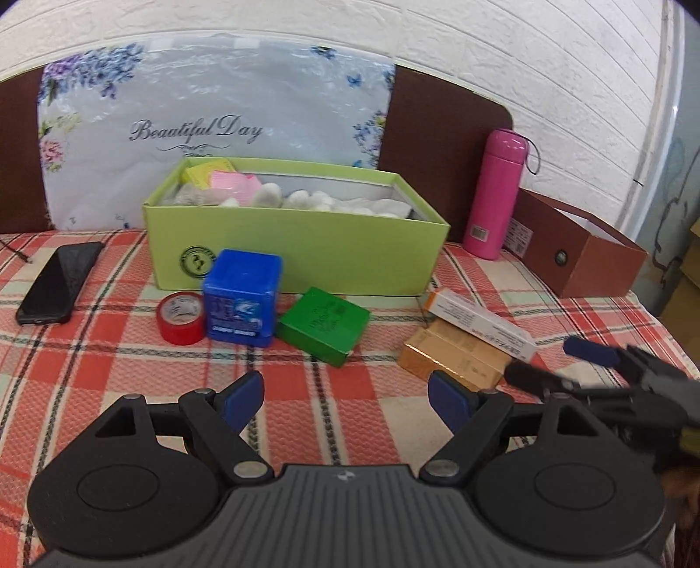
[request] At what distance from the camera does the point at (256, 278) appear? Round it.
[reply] about 9 inches
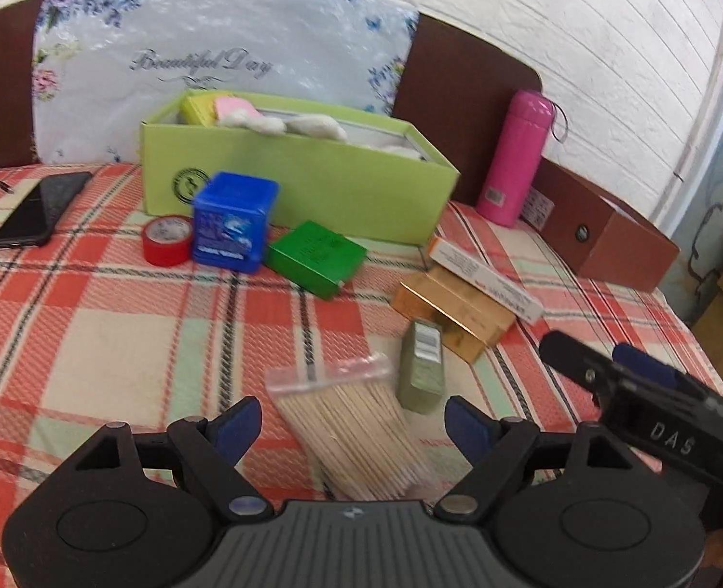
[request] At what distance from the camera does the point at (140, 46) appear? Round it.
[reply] about 11 inches
